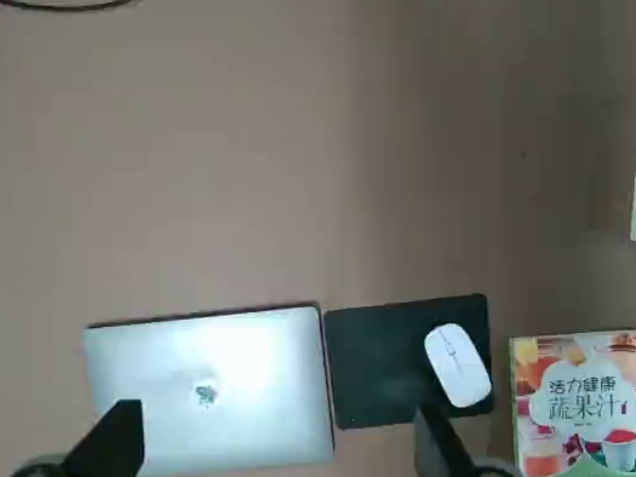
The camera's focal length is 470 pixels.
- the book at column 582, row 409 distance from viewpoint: 23.7 in.
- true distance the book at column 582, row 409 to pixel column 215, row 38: 25.7 in.
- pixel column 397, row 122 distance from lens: 22.6 in.
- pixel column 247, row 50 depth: 22.1 in.
